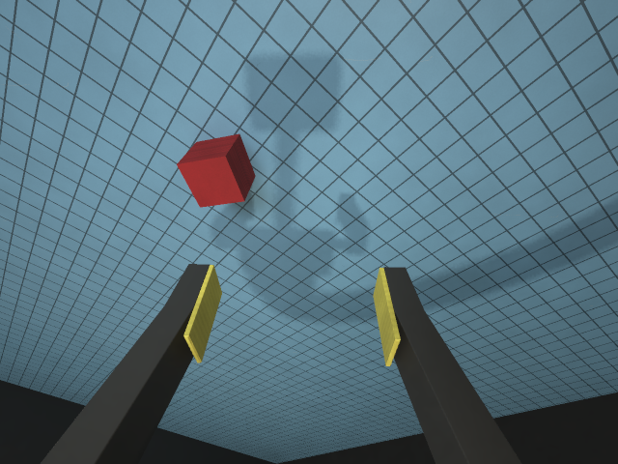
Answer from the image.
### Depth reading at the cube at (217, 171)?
about 19.5cm

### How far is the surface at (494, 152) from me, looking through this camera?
about 20.6cm

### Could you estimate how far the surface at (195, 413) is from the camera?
about 61.9cm

